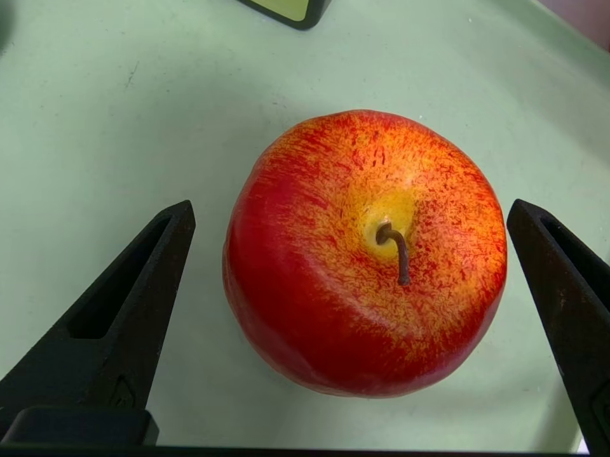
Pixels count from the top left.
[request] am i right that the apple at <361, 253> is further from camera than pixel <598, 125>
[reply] no
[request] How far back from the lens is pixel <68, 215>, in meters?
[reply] about 0.147 meters
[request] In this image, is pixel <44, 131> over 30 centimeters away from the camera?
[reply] no
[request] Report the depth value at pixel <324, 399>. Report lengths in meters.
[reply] about 0.148 meters
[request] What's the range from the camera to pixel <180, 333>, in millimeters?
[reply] about 145 millimeters
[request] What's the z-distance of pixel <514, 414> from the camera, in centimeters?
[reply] about 15.9 centimeters
